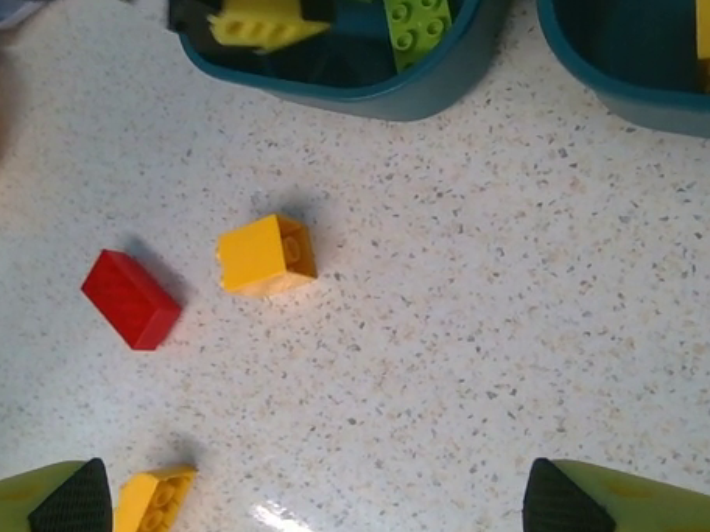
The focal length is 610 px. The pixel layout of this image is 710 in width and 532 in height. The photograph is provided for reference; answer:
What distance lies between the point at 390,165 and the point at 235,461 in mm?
181

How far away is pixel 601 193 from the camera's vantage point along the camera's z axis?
0.27 metres

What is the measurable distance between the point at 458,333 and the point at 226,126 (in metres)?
0.19

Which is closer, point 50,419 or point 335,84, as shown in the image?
point 335,84

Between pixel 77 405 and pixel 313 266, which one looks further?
pixel 77 405

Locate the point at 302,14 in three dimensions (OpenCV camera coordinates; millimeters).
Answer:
(-23, -110, 265)

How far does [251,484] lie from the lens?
0.33 meters

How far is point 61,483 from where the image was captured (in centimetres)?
7.8

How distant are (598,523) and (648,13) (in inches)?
10.26

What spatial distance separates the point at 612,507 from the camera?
0.243ft

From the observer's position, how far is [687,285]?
0.830ft

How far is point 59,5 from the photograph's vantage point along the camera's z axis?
462mm

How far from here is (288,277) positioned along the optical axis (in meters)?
0.31

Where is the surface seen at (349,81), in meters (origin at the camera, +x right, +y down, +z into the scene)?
(-0.004, -0.100, 0.331)

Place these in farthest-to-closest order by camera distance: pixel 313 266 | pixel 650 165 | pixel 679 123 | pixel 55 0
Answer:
pixel 55 0 → pixel 313 266 → pixel 650 165 → pixel 679 123

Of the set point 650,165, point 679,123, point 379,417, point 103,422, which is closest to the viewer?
point 679,123

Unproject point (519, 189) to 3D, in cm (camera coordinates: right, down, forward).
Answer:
(7.5, -3.6, 28.7)

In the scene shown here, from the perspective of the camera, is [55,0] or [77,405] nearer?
[77,405]

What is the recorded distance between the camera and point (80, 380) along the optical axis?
0.39 meters

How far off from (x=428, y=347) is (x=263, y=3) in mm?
171

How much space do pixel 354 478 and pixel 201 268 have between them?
0.495 feet

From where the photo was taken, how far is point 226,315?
34.9cm

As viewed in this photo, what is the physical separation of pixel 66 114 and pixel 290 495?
32.1 centimetres
